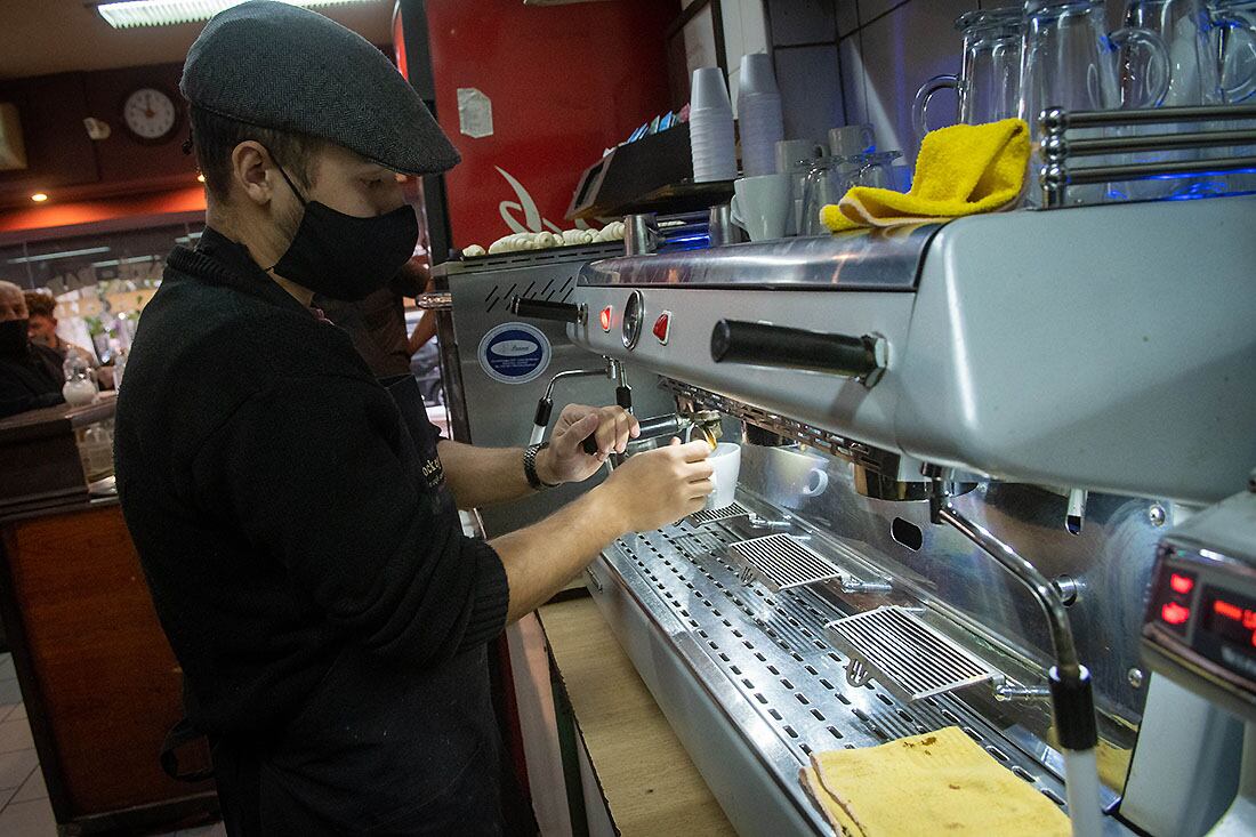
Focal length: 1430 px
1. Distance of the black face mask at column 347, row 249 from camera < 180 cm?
yes
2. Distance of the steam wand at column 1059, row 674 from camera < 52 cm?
no
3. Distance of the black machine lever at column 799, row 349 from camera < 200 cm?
yes
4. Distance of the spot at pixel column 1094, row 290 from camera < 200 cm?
yes
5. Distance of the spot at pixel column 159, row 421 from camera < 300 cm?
yes
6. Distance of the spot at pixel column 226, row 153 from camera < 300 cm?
yes
